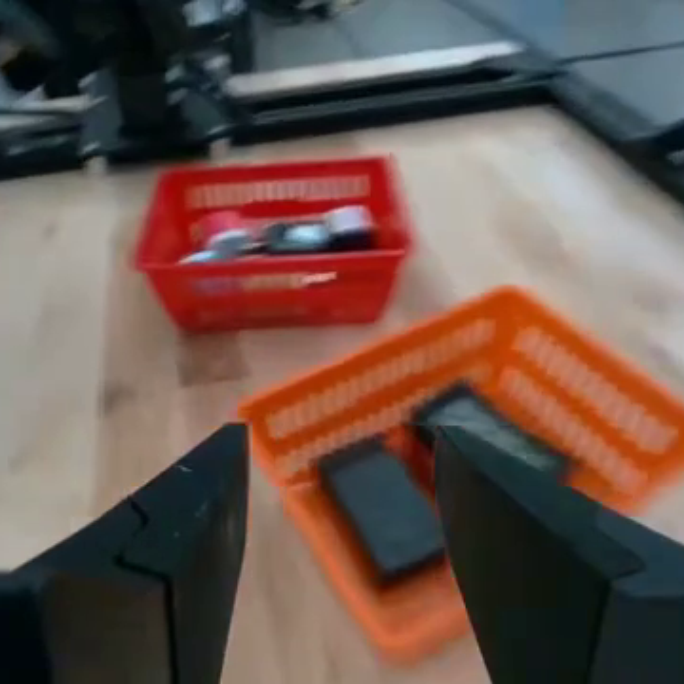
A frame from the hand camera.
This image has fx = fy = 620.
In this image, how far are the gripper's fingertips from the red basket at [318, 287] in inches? about 9.4 in
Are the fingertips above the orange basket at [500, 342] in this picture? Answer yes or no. no
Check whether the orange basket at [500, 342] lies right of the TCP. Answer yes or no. yes
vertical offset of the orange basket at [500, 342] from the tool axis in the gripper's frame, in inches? down 2.0 in
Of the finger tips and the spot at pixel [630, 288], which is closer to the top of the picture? the spot at pixel [630, 288]
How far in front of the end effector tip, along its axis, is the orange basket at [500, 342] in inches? about 7.4 in
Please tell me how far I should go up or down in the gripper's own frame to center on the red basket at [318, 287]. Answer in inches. down 1.4 in
